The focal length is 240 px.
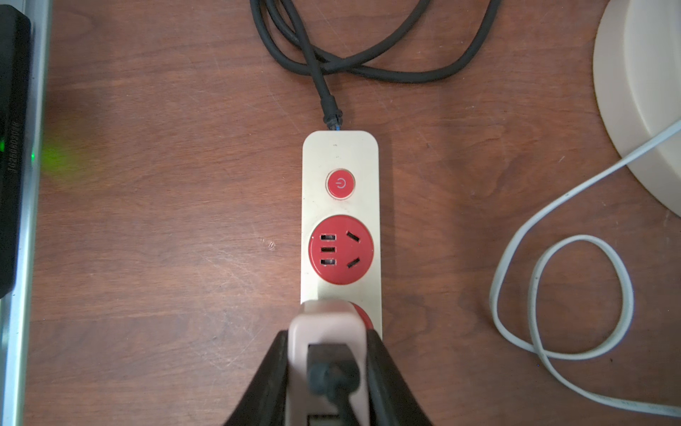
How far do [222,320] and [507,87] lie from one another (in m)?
0.250

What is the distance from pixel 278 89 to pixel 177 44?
0.079 m

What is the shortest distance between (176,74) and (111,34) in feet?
0.179

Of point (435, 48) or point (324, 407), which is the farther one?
point (435, 48)

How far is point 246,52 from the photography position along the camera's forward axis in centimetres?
17.0

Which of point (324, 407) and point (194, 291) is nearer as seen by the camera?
point (324, 407)

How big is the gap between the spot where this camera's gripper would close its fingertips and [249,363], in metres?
0.092

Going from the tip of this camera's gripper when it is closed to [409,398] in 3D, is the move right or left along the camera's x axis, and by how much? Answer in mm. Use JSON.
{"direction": "right", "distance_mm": 18}

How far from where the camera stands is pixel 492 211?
0.165 meters

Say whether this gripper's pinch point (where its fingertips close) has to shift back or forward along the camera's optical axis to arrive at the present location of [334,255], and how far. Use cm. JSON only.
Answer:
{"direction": "forward", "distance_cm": 3.9}

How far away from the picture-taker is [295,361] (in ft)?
0.232

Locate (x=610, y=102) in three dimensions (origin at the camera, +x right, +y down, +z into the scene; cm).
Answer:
(19.4, -6.9, 16.4)

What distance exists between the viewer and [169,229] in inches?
6.39

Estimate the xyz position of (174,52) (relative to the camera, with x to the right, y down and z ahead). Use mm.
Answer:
(-110, -104, 170)

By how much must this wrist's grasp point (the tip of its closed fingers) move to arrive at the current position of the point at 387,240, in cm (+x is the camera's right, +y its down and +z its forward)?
(3.9, -3.1, 6.7)

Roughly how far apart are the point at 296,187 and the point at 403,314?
0.351 ft

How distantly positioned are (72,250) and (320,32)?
0.728ft

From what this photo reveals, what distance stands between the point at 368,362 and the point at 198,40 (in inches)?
8.36

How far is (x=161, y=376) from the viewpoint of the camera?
0.512 feet

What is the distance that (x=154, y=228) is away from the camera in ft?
0.533

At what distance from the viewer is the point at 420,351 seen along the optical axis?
0.158 metres

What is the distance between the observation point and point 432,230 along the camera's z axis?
0.536ft

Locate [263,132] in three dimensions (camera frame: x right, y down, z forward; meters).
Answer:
(-0.046, -0.050, 0.167)

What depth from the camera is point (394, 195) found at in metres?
0.165
